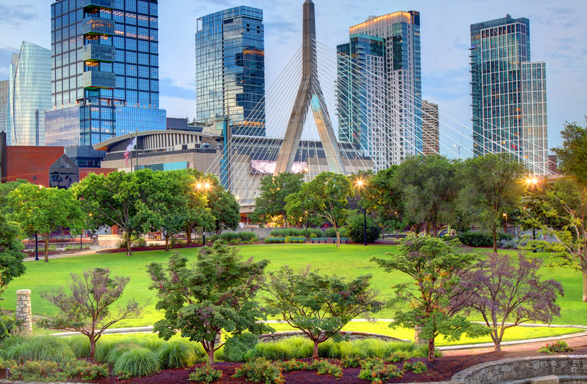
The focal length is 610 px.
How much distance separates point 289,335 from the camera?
21.5 metres

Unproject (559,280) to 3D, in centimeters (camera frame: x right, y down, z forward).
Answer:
(1614, 536, 3753)

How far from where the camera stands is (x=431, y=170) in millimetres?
60936

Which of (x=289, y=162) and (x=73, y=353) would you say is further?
(x=289, y=162)

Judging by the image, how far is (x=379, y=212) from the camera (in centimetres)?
6802

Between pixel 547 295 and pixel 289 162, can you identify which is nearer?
pixel 547 295

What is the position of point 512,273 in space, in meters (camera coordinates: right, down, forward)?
(6.71, 2.50, 18.84)

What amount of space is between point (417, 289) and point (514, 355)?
3.29m

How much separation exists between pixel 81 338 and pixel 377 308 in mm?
8826

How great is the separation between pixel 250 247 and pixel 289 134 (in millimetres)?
17474

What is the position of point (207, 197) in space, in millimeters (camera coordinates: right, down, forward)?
(-9597, 560, 67216)

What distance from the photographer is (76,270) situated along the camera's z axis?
44482 mm

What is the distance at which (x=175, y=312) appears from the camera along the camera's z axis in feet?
51.7

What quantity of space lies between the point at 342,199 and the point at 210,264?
54417 mm

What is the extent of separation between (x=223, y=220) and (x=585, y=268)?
4686 cm

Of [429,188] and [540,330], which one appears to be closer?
[540,330]

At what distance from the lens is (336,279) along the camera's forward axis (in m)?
18.0

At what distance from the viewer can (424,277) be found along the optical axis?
59.0ft

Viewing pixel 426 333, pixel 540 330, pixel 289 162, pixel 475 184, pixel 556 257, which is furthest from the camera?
pixel 289 162

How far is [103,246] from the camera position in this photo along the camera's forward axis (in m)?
70.9

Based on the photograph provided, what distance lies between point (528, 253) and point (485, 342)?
2140 cm

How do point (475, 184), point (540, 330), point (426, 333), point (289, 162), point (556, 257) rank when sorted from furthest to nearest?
point (289, 162) > point (475, 184) > point (556, 257) > point (540, 330) > point (426, 333)

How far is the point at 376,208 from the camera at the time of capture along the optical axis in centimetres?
6725
